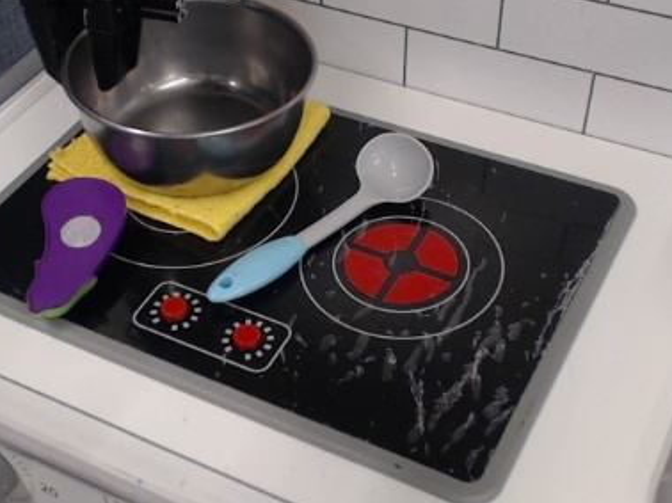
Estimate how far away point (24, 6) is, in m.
0.511
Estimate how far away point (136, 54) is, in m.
0.533
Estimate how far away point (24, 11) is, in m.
0.513
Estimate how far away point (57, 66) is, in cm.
53.0
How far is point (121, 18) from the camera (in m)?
0.500
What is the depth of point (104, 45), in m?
0.508
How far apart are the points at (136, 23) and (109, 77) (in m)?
0.030
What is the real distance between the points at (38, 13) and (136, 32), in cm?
4.7
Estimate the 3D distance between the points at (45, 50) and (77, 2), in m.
0.030
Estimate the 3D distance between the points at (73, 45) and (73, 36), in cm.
0.4
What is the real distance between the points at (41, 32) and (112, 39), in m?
0.039
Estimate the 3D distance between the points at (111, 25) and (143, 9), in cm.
1.7
